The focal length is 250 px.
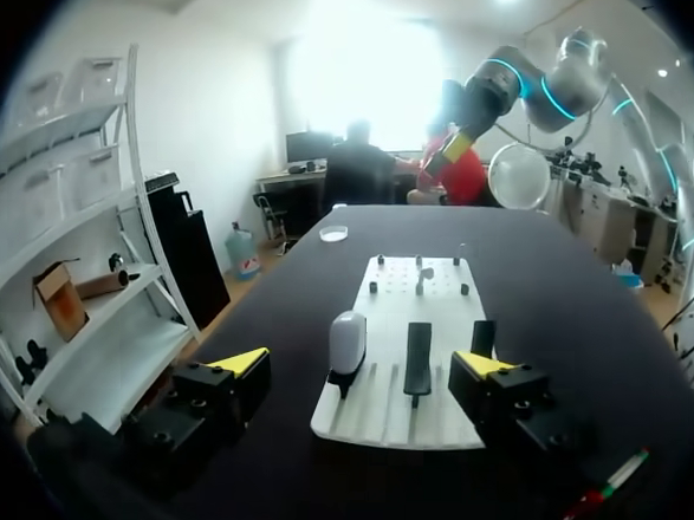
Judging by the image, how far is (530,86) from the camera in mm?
274

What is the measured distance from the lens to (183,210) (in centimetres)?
133.6

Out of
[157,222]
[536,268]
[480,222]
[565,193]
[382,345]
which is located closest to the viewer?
[382,345]

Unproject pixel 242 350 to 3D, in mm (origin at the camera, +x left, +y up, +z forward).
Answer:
(120, -103, 255)

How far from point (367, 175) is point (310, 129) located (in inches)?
58.10

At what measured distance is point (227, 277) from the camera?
6.821 ft

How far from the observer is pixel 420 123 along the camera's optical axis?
7.706 ft

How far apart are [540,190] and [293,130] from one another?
276.1cm

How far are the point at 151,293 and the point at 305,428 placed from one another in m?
1.680

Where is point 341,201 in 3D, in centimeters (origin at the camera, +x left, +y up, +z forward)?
(4.7, 44.7, 187.1)

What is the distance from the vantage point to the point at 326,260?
1.445 feet

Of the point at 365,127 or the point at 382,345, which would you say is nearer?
the point at 382,345

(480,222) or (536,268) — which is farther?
(480,222)

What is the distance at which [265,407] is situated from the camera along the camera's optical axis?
185 millimetres

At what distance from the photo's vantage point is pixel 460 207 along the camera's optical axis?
66.2 centimetres

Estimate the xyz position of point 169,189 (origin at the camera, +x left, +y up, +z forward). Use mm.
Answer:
(1151, 453, 1264)

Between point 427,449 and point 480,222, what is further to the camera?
point 480,222

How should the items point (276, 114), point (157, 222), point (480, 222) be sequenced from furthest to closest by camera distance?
point (276, 114)
point (157, 222)
point (480, 222)

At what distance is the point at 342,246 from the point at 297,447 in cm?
38.1

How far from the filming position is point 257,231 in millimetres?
2553

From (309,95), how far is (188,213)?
6.908ft

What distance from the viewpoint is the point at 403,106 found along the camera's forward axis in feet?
7.578

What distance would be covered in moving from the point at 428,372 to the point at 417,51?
304.5 centimetres
